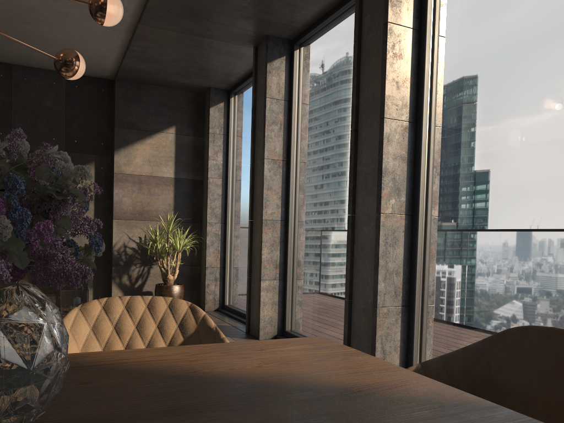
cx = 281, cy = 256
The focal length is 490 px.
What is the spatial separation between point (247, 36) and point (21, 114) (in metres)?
3.15

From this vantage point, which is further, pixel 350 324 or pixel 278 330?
pixel 278 330

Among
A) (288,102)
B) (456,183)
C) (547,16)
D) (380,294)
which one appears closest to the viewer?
(547,16)

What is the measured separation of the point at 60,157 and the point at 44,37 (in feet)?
17.9

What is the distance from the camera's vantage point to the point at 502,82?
263cm

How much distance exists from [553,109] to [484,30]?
70cm

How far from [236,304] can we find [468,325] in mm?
3902

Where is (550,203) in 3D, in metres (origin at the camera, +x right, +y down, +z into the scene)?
(1.30, -0.26, 2.36)

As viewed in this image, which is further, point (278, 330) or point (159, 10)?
point (278, 330)

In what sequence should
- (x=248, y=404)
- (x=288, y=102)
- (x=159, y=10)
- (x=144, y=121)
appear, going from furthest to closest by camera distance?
(x=144, y=121) → (x=288, y=102) → (x=159, y=10) → (x=248, y=404)

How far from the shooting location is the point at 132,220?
21.2ft

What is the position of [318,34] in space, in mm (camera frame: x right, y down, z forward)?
(331, -2032, 4458)

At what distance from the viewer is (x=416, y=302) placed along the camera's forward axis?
125 inches

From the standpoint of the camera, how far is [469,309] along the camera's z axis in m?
2.81

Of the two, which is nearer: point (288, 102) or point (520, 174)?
point (520, 174)

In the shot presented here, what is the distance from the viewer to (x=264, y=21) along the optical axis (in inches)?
176

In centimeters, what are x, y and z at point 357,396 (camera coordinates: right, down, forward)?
(13, 23, 81)

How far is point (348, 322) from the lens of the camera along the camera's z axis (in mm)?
3426

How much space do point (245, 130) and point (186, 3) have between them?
2.08 meters

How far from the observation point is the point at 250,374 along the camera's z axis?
914mm

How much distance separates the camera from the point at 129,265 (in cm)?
646

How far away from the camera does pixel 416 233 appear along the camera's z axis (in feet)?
10.4

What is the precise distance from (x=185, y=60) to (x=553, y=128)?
4280mm
